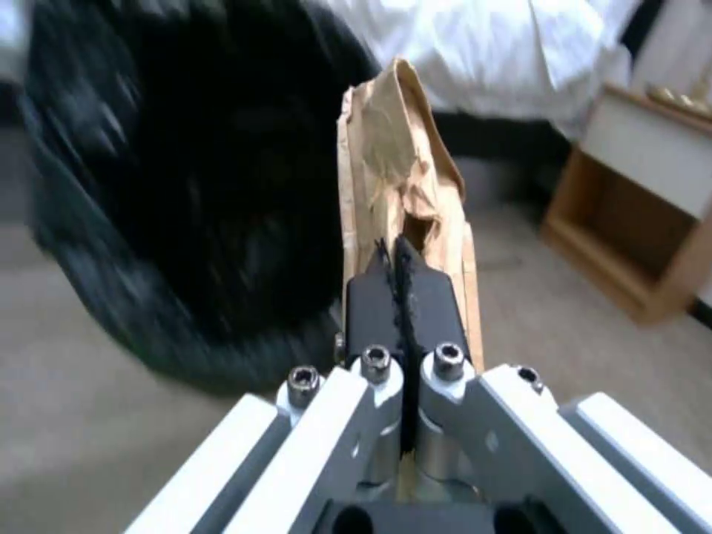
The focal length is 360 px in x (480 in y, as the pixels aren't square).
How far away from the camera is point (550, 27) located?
0.945 meters

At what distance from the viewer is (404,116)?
0.147 metres

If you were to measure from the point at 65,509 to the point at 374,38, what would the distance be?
0.771m

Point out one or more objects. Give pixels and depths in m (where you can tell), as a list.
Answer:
- black bin (170,193)
- paper bag (397,163): 0.148 m

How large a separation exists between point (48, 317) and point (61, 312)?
1.9 cm

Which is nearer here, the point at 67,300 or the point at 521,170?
the point at 67,300

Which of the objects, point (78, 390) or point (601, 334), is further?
point (601, 334)

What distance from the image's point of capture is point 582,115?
1.177m

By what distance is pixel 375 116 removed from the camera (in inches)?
6.03

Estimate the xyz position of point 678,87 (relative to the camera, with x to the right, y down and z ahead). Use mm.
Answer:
(1085, -455, 1201)

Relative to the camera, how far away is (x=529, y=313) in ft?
3.238

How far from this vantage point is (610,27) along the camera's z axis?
115.9 centimetres

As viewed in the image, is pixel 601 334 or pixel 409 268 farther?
pixel 601 334

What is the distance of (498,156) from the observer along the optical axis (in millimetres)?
1192

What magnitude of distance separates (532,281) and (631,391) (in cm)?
34.2

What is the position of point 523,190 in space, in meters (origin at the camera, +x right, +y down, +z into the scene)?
(0.744, -0.258, 1.589)

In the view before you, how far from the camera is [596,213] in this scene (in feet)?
4.705

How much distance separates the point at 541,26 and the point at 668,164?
465mm
